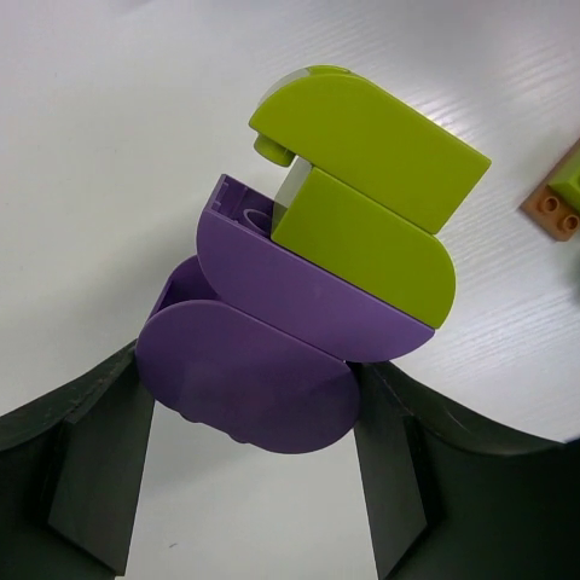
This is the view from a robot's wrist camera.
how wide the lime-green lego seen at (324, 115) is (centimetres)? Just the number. 1.9
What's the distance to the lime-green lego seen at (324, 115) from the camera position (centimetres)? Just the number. 9.3
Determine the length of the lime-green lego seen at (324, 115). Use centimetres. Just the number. 4.6
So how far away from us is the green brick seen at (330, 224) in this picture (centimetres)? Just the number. 10.4
